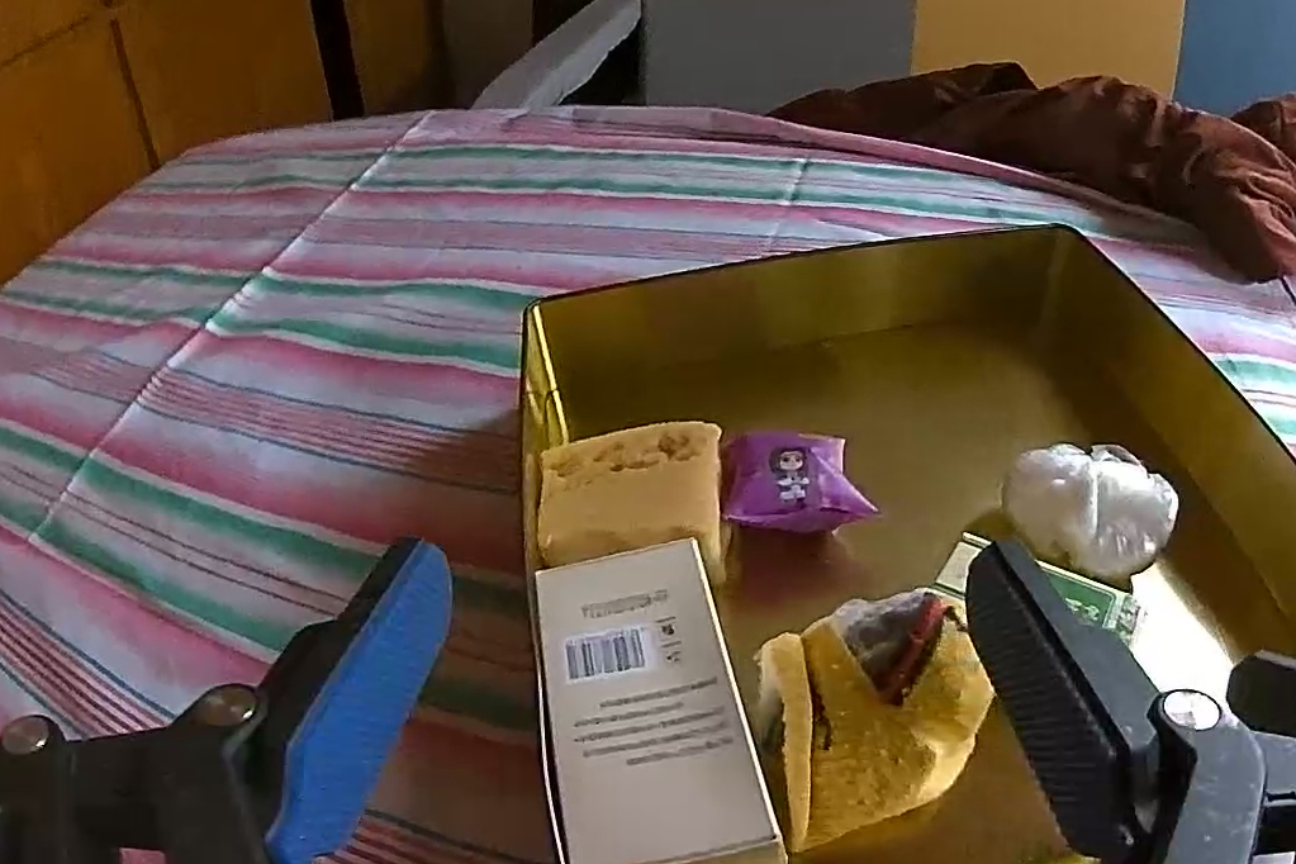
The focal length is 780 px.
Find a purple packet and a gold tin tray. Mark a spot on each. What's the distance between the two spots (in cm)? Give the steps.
Purple packet: pixel (792, 476), depth ≈ 27.4 cm
Gold tin tray: pixel (1157, 330), depth ≈ 30.7 cm
Offset in the image plane ≈ 18.0 cm
Depth offset = 30.7 - 27.4 = 3.3 cm
Straight-line distance = √(offset in the image plane² + depth offset²) = √(18.0² + 3.3²) = 18.3 cm
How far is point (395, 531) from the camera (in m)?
0.297
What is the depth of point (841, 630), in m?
0.204
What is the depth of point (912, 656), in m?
0.187
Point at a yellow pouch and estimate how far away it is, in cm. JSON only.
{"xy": [879, 722], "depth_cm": 18.3}
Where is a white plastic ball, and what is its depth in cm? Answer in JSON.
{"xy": [1092, 503], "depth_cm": 25.3}
